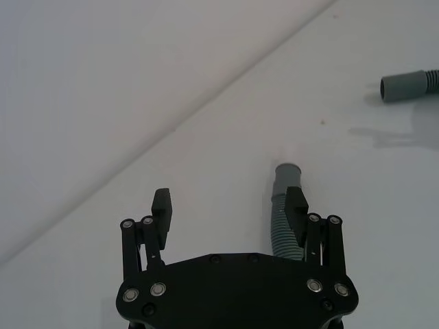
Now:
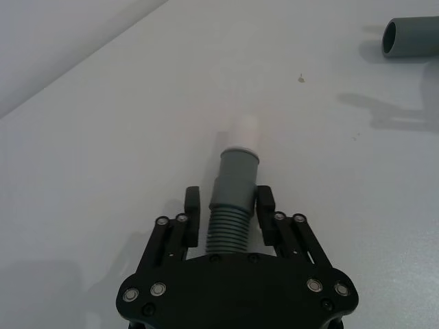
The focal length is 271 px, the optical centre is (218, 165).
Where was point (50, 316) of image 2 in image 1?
[172, 260]
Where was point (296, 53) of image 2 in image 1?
[317, 107]
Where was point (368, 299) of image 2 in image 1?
[371, 251]
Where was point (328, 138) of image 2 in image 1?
[341, 157]
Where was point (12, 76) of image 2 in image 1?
[140, 138]
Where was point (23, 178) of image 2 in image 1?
[152, 190]
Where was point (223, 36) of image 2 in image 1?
[266, 102]
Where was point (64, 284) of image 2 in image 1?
[179, 244]
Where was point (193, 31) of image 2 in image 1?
[247, 101]
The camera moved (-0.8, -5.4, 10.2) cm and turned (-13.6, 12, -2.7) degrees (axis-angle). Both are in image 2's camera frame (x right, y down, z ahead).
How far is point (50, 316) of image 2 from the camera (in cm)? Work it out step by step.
Same point in image 1: (172, 260)
Lens distortion: small
With the camera's turn undone = (172, 260) rotated by (13.6, -12, 2.7) degrees = (111, 192)
Disparity in y = 192 - 316 = -124 px
Pixels from centre = 192 - 165 = 27 px
Depth = (focal length * move down - pixels from centre * move ahead) / disparity = (271 * (-5.4) - 27 * 10.2) / (-124) = (-1463.4 - 275.4) / (-124) = -1738.8 / (-124) = 14.0 cm
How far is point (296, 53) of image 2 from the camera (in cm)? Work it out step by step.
Same point in image 1: (317, 107)
Lens distortion: small
With the camera's turn undone = (317, 107) rotated by (13.6, -12, 2.7) degrees = (266, 44)
Disparity in x = 266 - 296 = -30 px
Pixels from centre = 266 - 218 = 48 px
Depth = (focal length * move right - pixels from centre * move ahead) / disparity = (271 * (-0.8) - 48 * 10.2) / (-30) = (-216.8 - 489.6) / (-30) = -706.4 / (-30) = 23.5 cm
